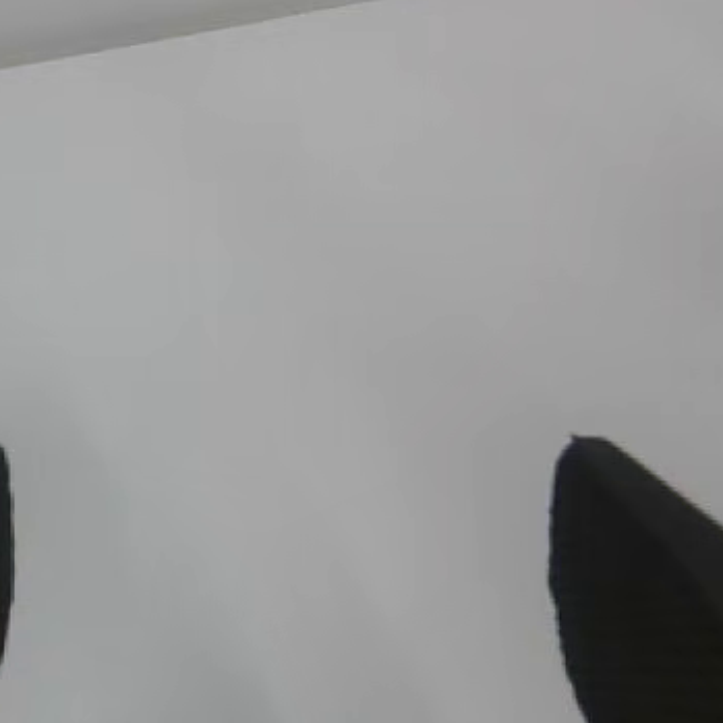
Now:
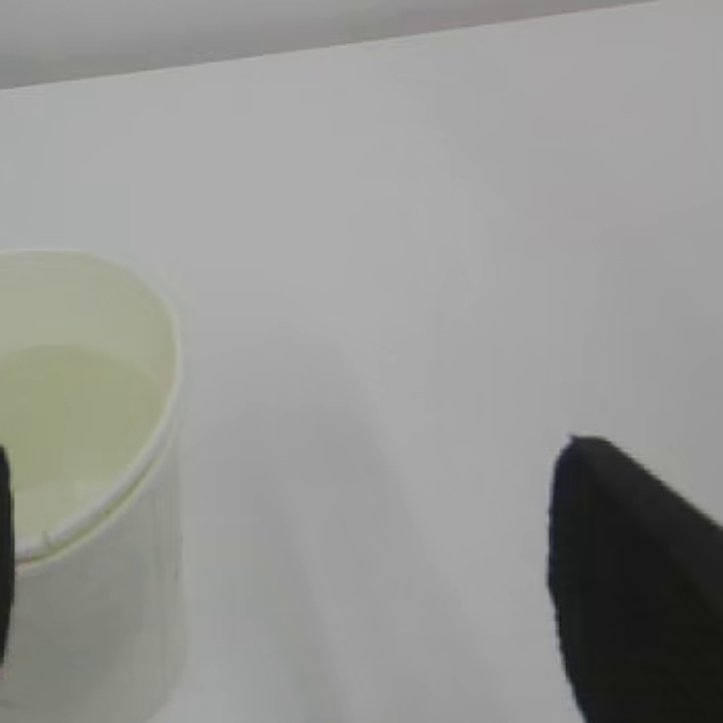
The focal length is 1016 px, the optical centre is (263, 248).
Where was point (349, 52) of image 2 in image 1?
[66, 65]
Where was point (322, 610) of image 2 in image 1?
[36, 636]
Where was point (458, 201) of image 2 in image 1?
[176, 207]
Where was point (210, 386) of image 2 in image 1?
out of view
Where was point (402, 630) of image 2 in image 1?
[118, 643]
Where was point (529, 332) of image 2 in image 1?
[243, 328]
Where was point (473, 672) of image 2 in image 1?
[188, 672]
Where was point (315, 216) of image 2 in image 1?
[32, 234]
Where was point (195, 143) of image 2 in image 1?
out of view
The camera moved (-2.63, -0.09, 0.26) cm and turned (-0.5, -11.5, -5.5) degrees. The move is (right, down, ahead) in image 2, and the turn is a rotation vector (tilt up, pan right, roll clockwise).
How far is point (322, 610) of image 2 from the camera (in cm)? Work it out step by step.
Same point in image 1: (36, 636)
Lens distortion: small
Corrected for the turn = (36, 636) rotated by (0.5, 11.5, 5.5) degrees = (209, 602)
Disparity in x = 209 - 322 = -113 px
Pixels from centre = 209 - 263 = -54 px
Depth = (focal length × move right - pixels from centre × move ahead) / disparity = (1016 × (-2.63) - (-54) × 0.26) / (-113) = (-2672.08 - (-14.04)) / (-113) = -2658.04 / (-113) = 23.5 cm
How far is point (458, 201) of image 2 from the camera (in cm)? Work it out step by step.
Same point in image 1: (176, 207)
Lens distortion: small
Corrected for the turn = (176, 207) rotated by (0.5, 11.5, 5.5) degrees = (385, 200)
Disparity in x = 385 - 458 = -73 px
Pixels from centre = 385 - 263 = 122 px
Depth = (focal length × move right - pixels from centre × move ahead) / disparity = (1016 × (-2.63) - 122 × 0.26) / (-73) = (-2672.08 - 31.72) / (-73) = -2703.8 / (-73) = 37.0 cm
